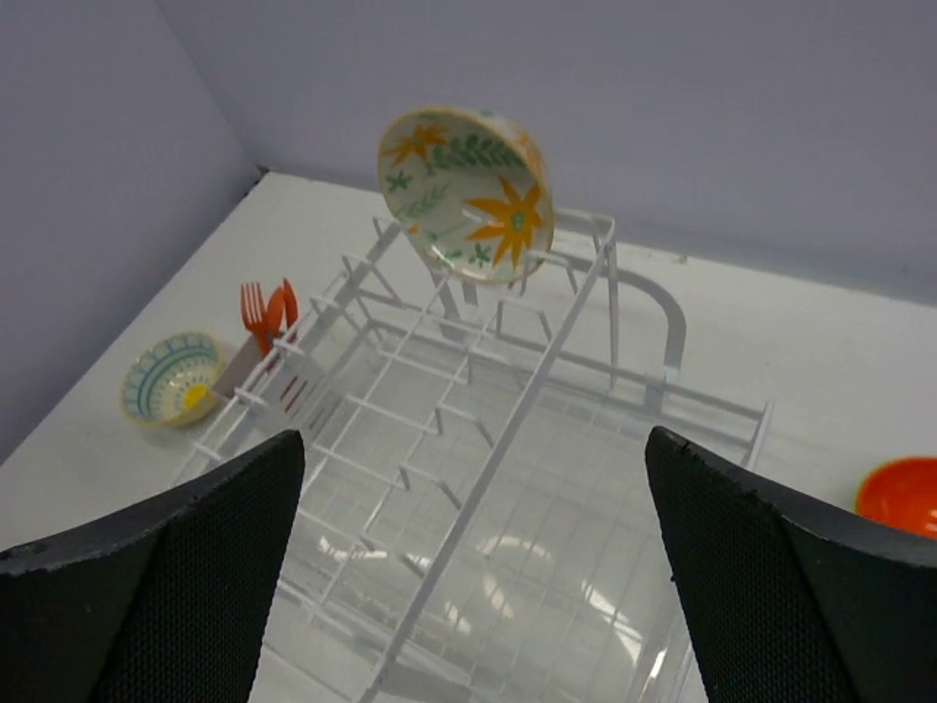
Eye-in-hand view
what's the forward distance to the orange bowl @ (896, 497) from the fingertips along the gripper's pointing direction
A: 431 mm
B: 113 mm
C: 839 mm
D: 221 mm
B
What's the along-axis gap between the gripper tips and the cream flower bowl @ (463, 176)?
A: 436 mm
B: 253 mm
B
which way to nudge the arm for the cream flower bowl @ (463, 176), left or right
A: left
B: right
A
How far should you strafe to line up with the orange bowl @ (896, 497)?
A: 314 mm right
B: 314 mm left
A
